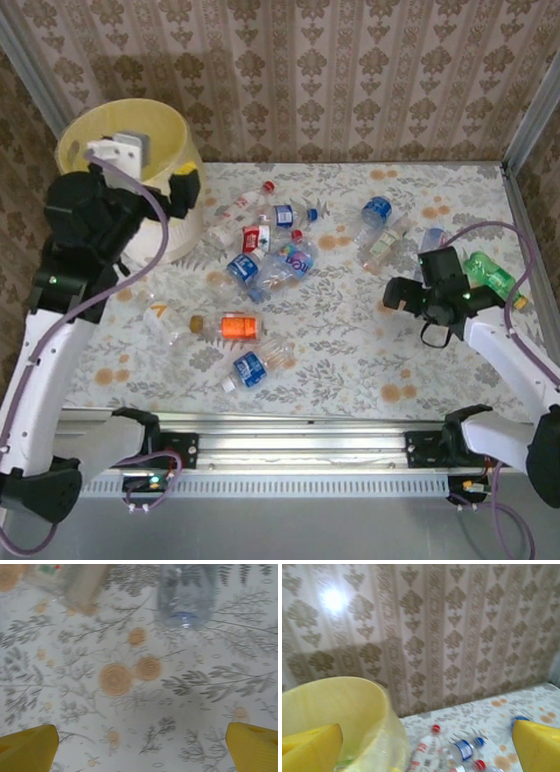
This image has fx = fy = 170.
How long is a straight line from the fingertips to the labelled bottle located at (186, 594)?
15.6 cm
